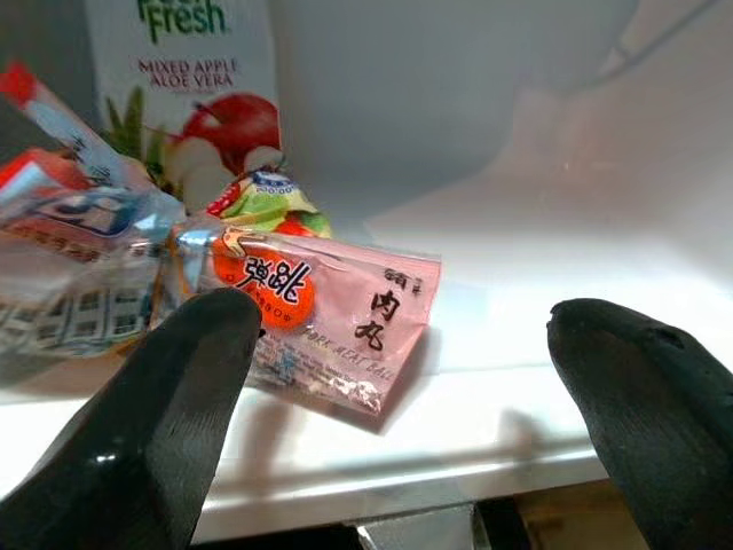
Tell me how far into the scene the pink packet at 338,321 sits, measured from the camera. around 13.2 cm
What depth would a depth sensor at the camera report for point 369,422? around 13.7 cm
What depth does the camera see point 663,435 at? around 6.9 cm
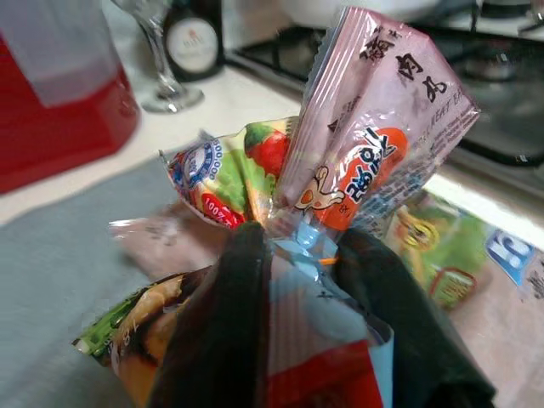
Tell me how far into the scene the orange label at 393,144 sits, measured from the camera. around 8.7 cm
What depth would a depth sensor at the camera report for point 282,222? around 9.4 cm
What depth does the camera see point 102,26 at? around 28.3 cm
